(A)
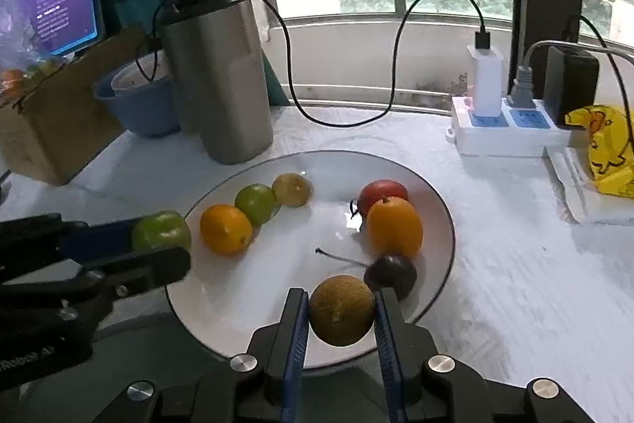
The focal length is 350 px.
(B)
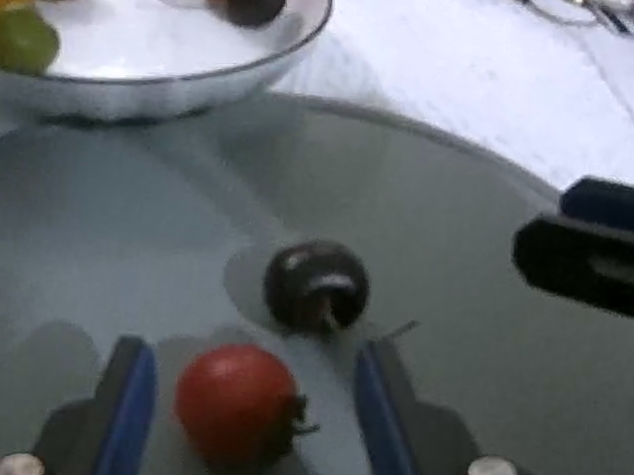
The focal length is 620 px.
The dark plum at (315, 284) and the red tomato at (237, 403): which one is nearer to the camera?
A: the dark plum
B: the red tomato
B
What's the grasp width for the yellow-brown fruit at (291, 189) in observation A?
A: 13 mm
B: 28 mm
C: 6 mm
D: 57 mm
B
